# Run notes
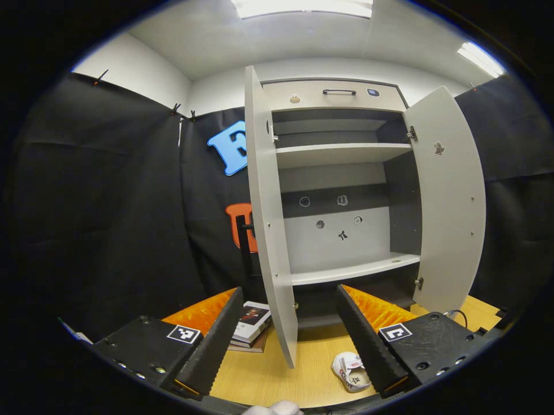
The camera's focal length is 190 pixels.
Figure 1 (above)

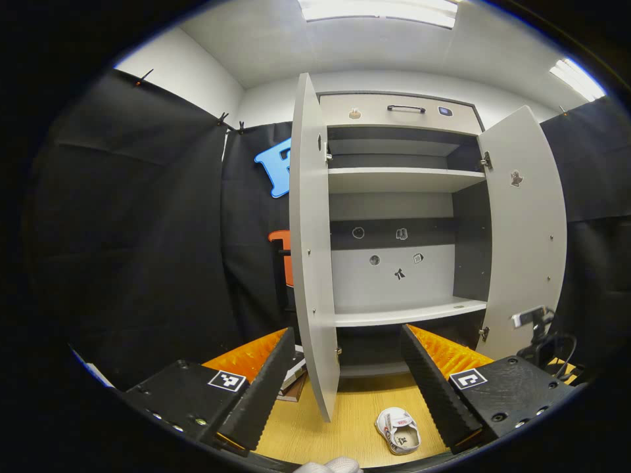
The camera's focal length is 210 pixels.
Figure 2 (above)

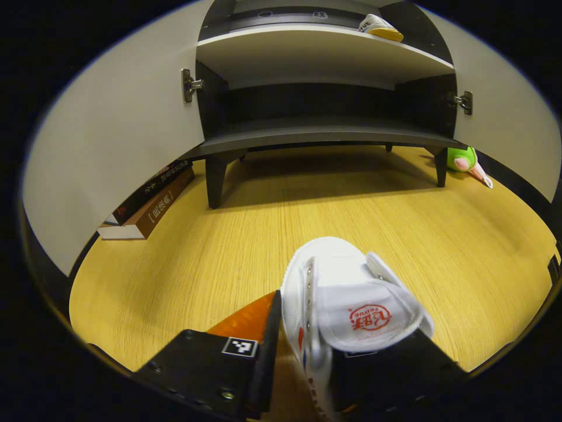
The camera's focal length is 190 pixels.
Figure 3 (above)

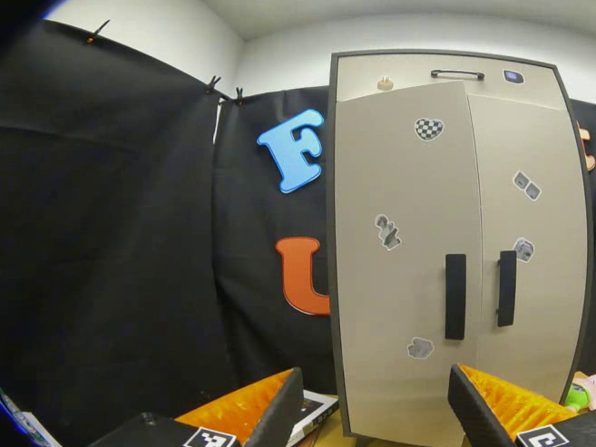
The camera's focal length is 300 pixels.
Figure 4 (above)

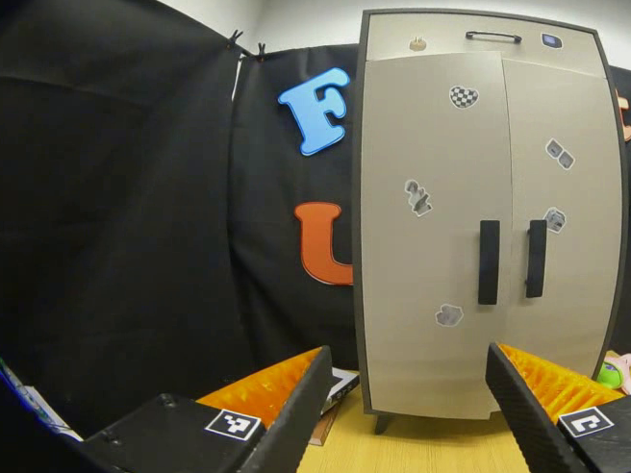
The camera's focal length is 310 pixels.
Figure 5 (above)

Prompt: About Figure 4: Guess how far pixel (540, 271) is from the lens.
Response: ~34.0 cm

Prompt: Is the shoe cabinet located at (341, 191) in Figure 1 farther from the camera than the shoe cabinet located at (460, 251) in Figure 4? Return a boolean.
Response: True

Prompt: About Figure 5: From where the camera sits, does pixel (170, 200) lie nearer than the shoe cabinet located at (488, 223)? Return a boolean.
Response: False

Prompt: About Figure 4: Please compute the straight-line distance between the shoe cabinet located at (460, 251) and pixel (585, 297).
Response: ~30.3 cm

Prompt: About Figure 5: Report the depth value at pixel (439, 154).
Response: ~39.5 cm

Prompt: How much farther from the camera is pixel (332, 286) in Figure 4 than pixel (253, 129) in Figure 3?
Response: 22.7 cm

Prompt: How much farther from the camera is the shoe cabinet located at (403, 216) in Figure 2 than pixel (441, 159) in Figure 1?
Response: 38.9 cm

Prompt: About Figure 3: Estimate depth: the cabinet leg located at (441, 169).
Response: ~26.2 cm

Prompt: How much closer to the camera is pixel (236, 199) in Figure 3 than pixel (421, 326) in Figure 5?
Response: 12.2 cm

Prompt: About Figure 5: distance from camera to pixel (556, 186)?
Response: ~35.6 cm

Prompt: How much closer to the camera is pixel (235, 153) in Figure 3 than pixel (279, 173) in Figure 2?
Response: 80.0 cm

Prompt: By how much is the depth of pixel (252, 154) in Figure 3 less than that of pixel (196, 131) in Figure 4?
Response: 48.6 cm

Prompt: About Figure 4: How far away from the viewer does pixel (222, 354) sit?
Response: ~96.7 cm

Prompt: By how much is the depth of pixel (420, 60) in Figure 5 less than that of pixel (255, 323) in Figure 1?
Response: 16.6 cm

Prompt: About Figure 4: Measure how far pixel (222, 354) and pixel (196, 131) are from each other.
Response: ~94.1 cm

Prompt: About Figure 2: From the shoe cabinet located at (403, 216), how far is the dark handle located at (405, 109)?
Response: ~45.0 cm

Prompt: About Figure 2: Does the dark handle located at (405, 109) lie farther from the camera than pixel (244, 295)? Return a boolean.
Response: False

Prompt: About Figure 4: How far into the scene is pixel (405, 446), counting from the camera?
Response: ~49.3 cm

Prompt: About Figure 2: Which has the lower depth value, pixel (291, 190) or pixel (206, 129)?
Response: Pixel (291, 190)

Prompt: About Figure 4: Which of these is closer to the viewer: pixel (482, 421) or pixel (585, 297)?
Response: Pixel (482, 421)

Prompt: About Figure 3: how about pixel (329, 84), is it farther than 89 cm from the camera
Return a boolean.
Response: False

